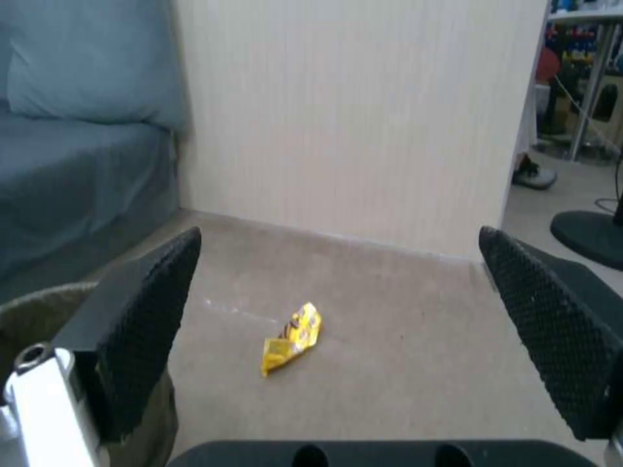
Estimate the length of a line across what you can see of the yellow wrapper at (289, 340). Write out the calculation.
Actual size ≈ 18.9 cm
Opposite edges: (262, 364), (320, 315)
Apparent size = sqrt((320 - 262)^2 + (364 - 315)^2) = 76 px
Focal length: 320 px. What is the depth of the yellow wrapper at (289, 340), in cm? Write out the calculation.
Distance from the camera = focal length * actual size / apparent size = 320 * 18.9 / 76 = 79.6 cm
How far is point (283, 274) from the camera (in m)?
1.026
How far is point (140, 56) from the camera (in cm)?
105.4
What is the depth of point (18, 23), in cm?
108.7
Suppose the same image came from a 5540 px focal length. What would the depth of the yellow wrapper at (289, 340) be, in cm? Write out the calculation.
Distance from the camera = focal length * actual size / apparent size = 5540 * 18.9 / 76 = 1377.7 cm
